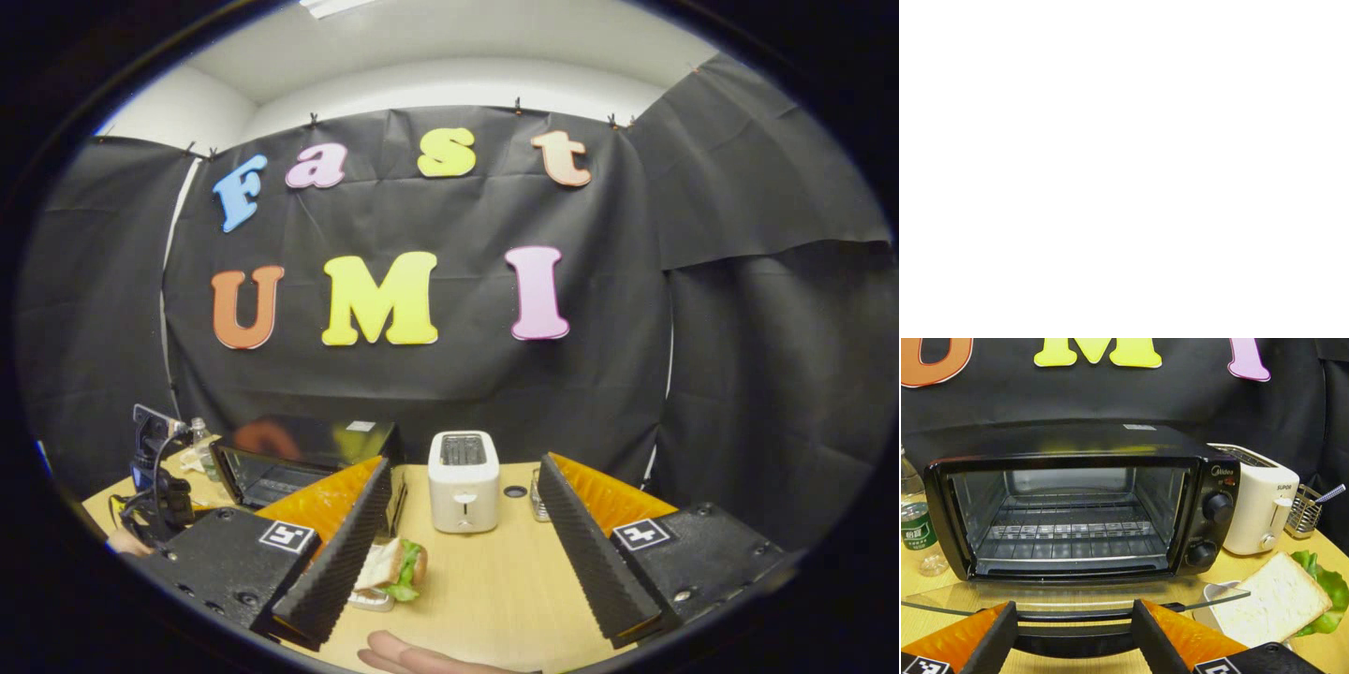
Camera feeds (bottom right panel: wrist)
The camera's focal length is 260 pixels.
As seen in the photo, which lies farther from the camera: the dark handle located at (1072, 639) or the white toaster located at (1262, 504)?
The white toaster

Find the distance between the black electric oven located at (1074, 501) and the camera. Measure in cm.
43.8 centimeters

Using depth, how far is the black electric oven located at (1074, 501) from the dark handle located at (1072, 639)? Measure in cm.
33.1 centimeters

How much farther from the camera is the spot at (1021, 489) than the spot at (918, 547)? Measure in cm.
18.9 centimeters

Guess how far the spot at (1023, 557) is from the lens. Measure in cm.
29.1 centimeters

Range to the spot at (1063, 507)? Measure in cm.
41.4 centimeters

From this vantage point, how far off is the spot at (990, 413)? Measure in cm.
52.2 centimeters

